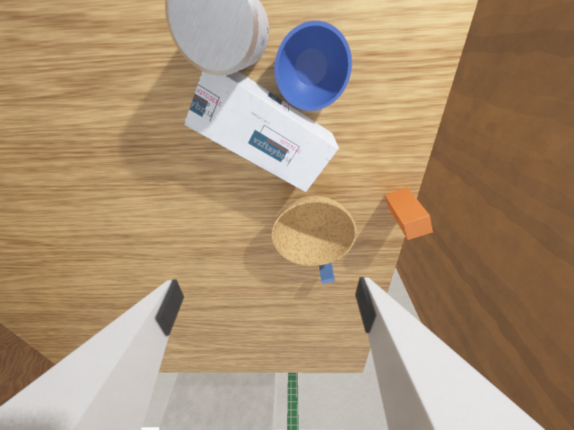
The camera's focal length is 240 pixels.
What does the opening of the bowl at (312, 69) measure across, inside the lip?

7.8 cm

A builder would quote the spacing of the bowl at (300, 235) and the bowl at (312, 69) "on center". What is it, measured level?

22.4 cm

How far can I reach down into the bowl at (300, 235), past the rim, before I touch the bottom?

5.8 cm

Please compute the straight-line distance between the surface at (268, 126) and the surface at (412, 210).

23.4 cm

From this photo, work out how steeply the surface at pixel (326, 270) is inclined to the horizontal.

90°

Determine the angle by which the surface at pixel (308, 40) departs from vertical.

45°

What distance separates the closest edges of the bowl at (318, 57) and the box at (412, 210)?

18.3 cm

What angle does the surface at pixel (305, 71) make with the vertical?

90°

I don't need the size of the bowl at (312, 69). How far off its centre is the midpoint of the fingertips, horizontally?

9.1 cm

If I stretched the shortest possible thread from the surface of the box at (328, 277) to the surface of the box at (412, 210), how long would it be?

14.7 cm

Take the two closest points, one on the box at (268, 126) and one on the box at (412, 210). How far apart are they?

13.7 cm

